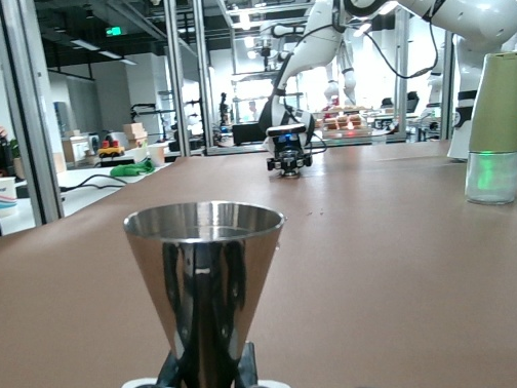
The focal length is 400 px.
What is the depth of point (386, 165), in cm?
115.0
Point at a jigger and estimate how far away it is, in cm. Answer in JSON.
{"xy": [203, 254], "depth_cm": 10.3}
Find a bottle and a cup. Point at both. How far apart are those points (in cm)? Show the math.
Bottle: at (492, 166), depth ≈ 63.2 cm
Cup: at (2, 197), depth ≈ 94.8 cm
Difference in the image plane ≈ 97.4 cm
Depth difference = 94.8 - 63.2 = 31.6 cm
Total distance = sqrt(difference in the image plane^2 + depth difference^2) = sqrt(97.4^2 + 31.6^2) = 102.4 cm
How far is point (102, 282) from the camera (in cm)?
45.1
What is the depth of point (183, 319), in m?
0.11
